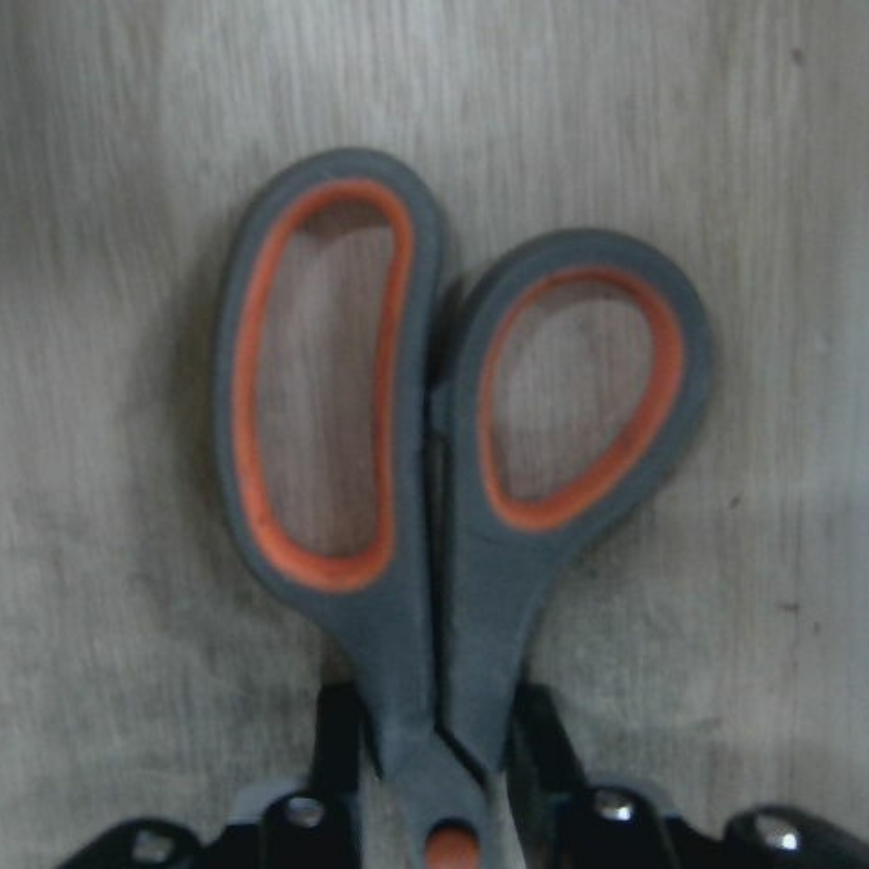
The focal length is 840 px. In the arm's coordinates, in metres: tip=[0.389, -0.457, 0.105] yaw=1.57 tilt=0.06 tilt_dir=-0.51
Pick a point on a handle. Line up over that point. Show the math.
Handle: at (506, 544)
Where the gripper would land: (434, 739)
Error right in the image ≈ 0.011 m
Error up in the image ≈ 0.044 m
Image right, in the arm's axes = (cos(yaw), sin(yaw)) = (cos(1.57), sin(1.57)) = (0.001, 1.000)
Image up, in the arm's axes = (-sin(yaw), cos(yaw)) = (-1.000, 0.001)
Move = error right × image right + error up × image up = 0.011 × (0.001, 1.000) + 0.044 × (-1.000, 0.001) = (-0.044, 0.011) m
New position = tip + move = (0.389, -0.457) + (-0.044, 0.011) = (0.345, -0.446) m
Length of the move = √((-0.044)² + 0.011²) = 0.045 m
Lined up already (within 0.02 m)? 0.045 ≥ 0.02, so no
